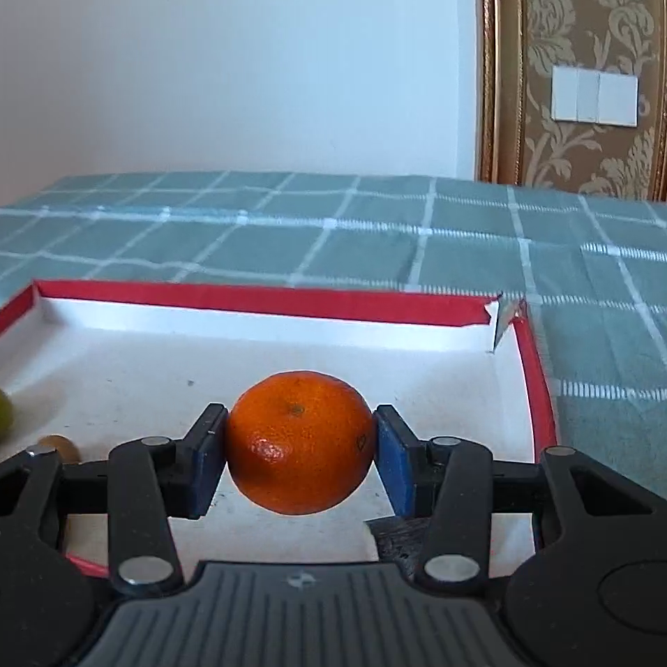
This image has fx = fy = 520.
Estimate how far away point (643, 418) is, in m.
0.233
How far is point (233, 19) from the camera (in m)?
0.767
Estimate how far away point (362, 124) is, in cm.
84.4
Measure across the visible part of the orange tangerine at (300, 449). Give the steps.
Real size ≈ 3.5 cm
Endpoints: (300, 371), (300, 515)
Size in pixels = 515 − 371 = 144 px
